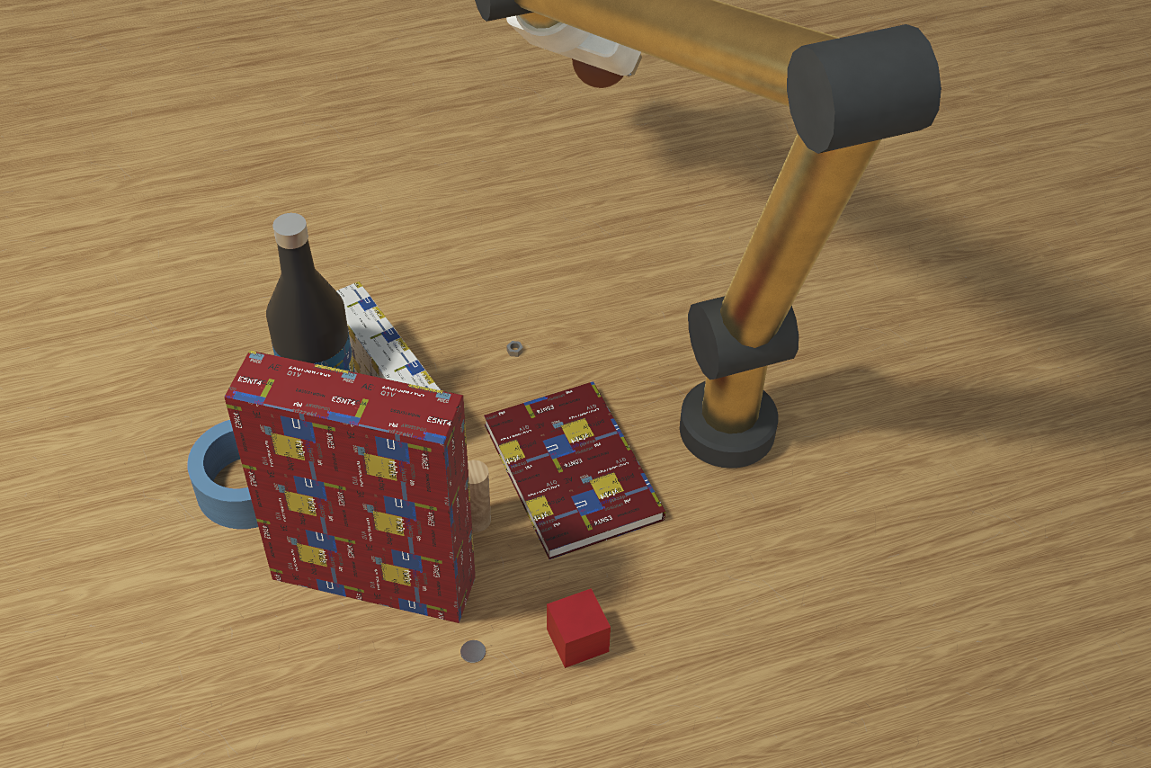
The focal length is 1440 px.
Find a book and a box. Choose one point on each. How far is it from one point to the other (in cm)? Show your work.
Book: pixel (573, 469), depth: about 149.7 cm
Box: pixel (357, 483), depth: about 125.6 cm
Difference across the image: about 18.7 cm
Depth difference = 149.7 - 125.6 = 24.1 cm
Distance = sqrt(difference across the image^2 + depth difference^2) = sqrt(18.7^2 + 24.1^2) = 30.5 cm
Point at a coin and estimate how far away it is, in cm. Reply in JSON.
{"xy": [473, 651], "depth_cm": 137.4}
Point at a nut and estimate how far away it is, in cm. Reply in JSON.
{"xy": [514, 352], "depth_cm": 161.3}
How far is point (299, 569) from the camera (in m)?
1.395
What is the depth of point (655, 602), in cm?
141.5
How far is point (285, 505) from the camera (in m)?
1.314
